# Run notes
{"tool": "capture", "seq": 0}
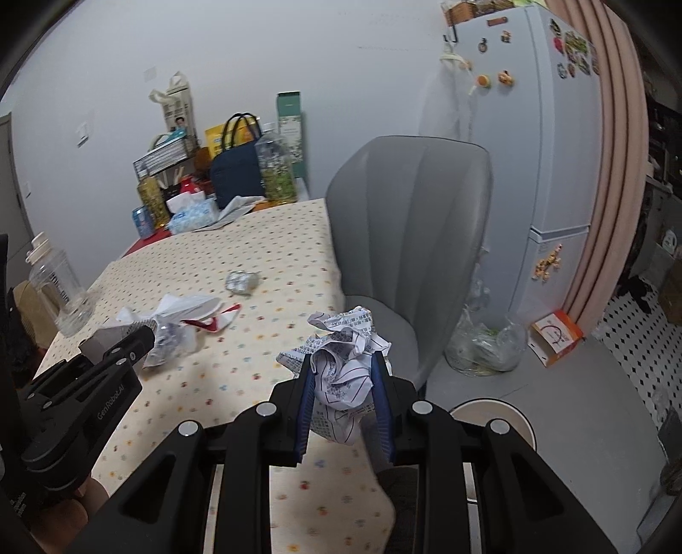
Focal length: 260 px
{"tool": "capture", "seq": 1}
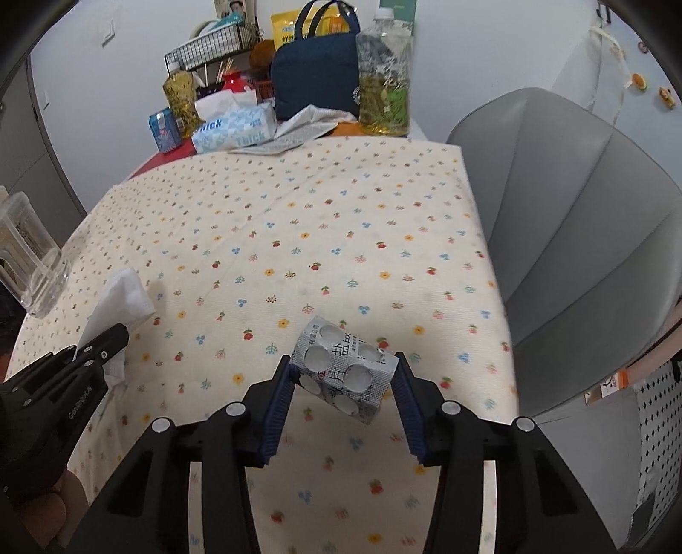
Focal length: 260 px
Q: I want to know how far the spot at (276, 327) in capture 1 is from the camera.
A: 17.4 centimetres
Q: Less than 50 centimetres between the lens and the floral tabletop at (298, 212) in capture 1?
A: yes
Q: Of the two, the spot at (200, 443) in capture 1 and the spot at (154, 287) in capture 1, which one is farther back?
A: the spot at (154, 287) in capture 1
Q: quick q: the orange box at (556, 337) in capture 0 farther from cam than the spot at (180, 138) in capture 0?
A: yes
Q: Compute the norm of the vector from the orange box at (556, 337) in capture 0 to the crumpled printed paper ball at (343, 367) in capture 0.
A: 128.6 centimetres
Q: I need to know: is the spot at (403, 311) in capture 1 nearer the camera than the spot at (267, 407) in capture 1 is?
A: no
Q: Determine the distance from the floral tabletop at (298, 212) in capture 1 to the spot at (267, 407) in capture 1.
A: 20.6 centimetres
